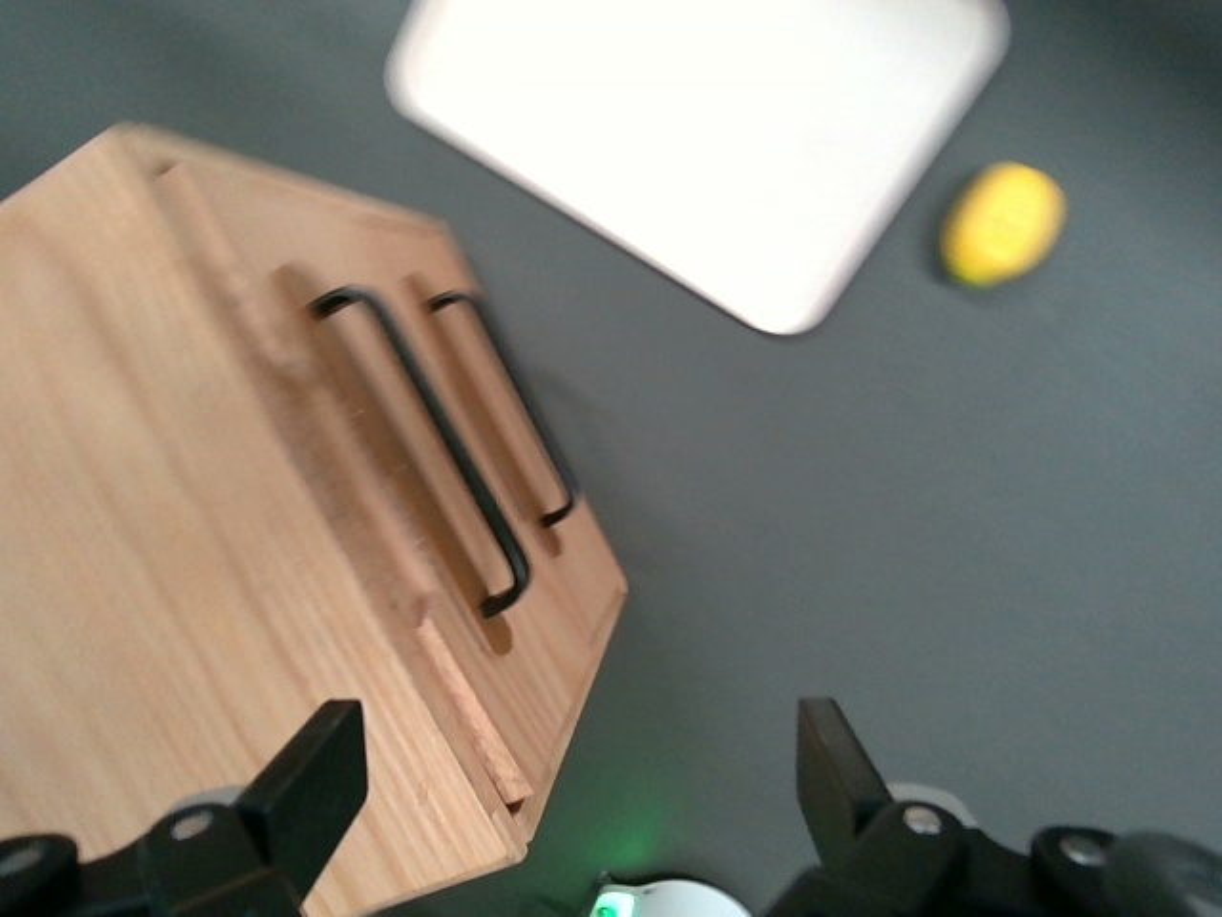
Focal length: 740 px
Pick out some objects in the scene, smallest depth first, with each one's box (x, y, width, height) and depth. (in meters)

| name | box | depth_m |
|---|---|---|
| wooden drawer cabinet | [0, 126, 624, 789] | 0.287 |
| yellow lemon | [941, 162, 124, 125] | 0.493 |
| white device | [386, 0, 622, 334] | 0.547 |

